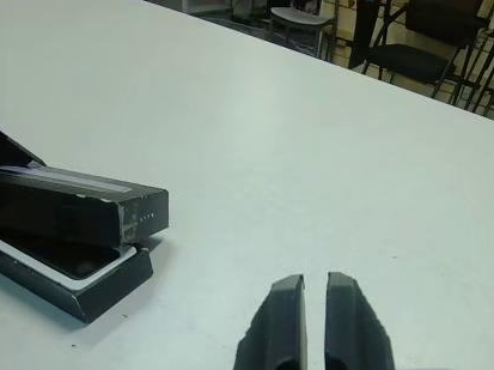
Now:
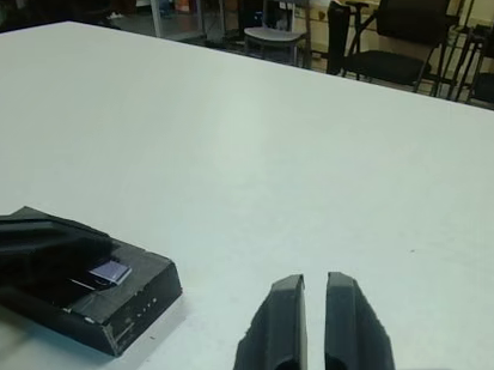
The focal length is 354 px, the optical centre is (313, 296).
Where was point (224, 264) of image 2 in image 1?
[207, 248]
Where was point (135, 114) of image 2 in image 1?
[142, 86]
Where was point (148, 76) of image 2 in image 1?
[162, 48]
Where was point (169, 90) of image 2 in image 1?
[180, 65]
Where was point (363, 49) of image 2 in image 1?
[388, 42]
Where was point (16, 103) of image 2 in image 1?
[25, 63]
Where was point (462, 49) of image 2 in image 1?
[488, 53]
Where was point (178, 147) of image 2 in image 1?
[180, 125]
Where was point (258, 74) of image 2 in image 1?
[273, 58]
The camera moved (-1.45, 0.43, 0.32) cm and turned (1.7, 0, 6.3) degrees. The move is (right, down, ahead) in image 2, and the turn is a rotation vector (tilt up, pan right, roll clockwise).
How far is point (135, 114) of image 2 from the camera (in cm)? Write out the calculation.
Match in image 1: (142, 86)
Lens distortion: small
Corrected for the turn = (142, 86) rotated by (-1.7, 0, -6.3) degrees = (124, 119)
Disparity in x = 124 − 135 = -11 px
Pixels from centre = 124 − 313 = -189 px
Depth = (focal length × move right − pixels from centre × move ahead) / disparity = (354 × (-1.45) − (-189) × 0.32) / (-11) = (-513.3 − (-60.48)) / (-11) = -452.82 / (-11) = 41.2 cm
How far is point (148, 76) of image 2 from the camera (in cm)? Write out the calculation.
Match in image 1: (162, 48)
Lens distortion: small
Corrected for the turn = (162, 48) rotated by (-1.7, 0, -6.3) degrees = (140, 81)
Disparity in x = 140 − 148 = -8 px, too small to triangulate
Depth by eye ≈ 50.7 cm
